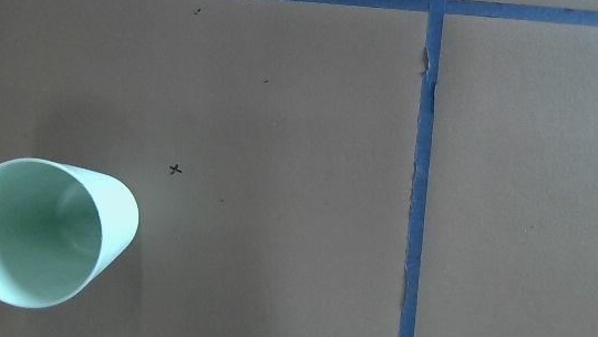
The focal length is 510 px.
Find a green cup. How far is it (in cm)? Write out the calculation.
Position in the image: (44, 223)
Endpoints: (28, 307), (60, 164)
Size in pixels = sqrt((60 - 28)^2 + (307 - 164)^2) = 147 px
Real size ≈ 8.7 cm
Distance = focal length * real size / size in pixels = 510 * 8.7 / 147 = 30.2 cm
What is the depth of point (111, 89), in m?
0.342
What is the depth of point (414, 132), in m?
0.344
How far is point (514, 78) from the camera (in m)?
0.343
